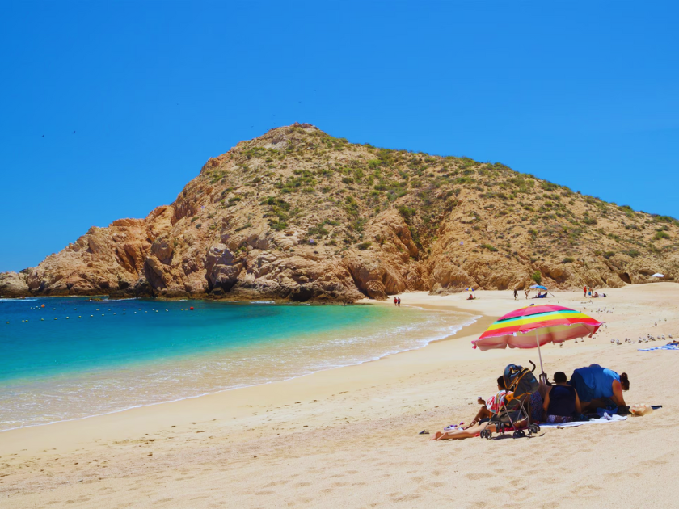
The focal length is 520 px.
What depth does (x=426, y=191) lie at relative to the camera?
54.7m

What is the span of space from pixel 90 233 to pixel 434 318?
48363mm

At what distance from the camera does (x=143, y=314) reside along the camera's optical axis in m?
38.5

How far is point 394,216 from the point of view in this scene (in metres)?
49.4

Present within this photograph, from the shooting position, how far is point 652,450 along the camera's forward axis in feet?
16.4

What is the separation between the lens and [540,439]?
19.8 feet

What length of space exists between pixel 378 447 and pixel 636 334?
39.7 feet

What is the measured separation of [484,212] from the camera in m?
48.9

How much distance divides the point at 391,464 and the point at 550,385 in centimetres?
285

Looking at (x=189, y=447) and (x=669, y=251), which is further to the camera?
(x=669, y=251)

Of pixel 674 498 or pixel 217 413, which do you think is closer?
pixel 674 498

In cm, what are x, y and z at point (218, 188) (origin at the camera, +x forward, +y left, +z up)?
(5922, 1331, 734)

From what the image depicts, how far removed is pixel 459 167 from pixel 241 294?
92.8 feet

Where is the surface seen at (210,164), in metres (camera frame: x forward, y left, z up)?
(65.25, 15.63, 11.04)

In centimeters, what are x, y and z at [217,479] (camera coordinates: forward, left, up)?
(592, 134, -250)

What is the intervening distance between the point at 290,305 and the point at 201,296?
12.0 meters

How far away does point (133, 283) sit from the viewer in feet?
194

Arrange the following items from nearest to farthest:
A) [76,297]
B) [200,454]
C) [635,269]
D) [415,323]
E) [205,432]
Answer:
1. [200,454]
2. [205,432]
3. [415,323]
4. [635,269]
5. [76,297]

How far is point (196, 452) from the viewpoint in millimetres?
7791

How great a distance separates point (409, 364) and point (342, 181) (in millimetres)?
43545

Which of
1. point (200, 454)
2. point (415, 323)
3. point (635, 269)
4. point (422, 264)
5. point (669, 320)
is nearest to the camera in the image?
point (200, 454)

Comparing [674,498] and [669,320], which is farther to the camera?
[669,320]

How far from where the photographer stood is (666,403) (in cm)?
698
